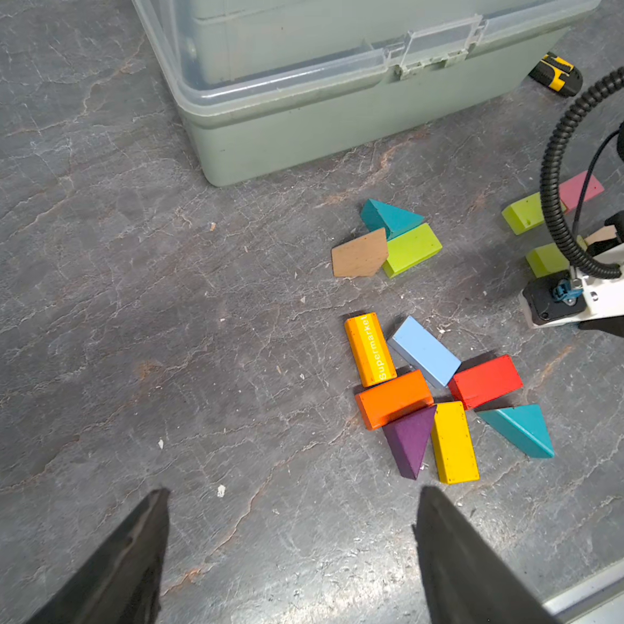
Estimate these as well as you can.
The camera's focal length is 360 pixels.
Along the approach direction, how far must the gripper still advance to reach the loose blocks @ (426, 349) (centimetres)?

21.0

How far do I need to slide sideways to line up with the loose blocks @ (426, 349) (centimetres)?

right: 12.1

